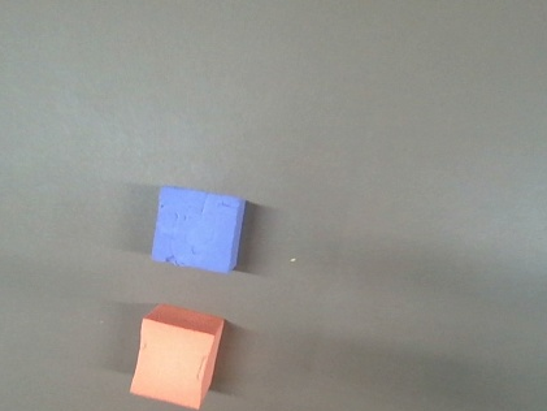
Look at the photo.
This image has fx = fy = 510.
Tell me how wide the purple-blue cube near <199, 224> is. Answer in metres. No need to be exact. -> ~0.06 m
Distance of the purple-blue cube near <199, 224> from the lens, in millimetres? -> ~386 mm
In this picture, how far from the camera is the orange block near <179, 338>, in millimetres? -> ~393 mm
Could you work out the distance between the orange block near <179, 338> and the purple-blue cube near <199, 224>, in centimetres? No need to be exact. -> ~9 cm
